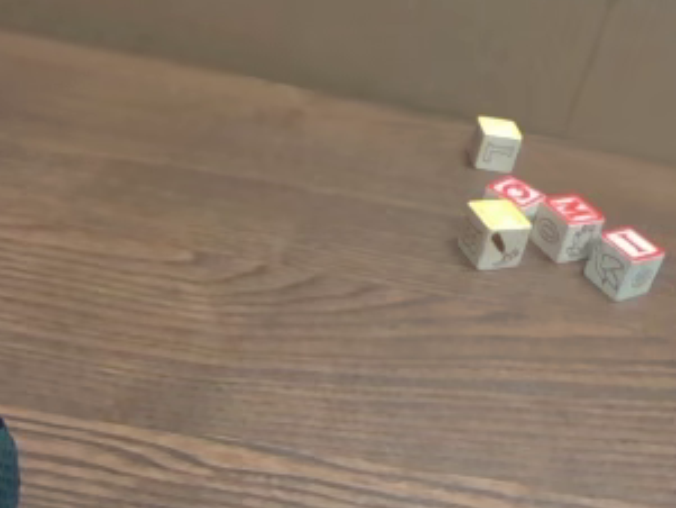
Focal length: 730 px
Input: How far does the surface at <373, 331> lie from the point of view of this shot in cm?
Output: 37.0 cm.
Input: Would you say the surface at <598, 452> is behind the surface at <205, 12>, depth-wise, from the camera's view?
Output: Nope.
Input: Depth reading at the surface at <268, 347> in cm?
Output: 34.9 cm.
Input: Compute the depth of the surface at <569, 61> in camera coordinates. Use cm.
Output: 57.4 cm.
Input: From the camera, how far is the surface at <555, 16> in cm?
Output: 55.5 cm.
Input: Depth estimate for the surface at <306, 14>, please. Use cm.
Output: 57.9 cm.
